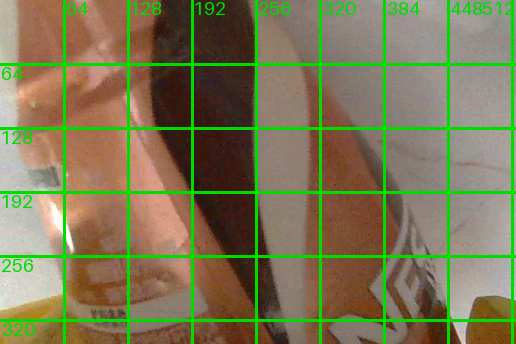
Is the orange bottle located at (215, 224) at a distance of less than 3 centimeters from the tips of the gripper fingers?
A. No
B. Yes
A
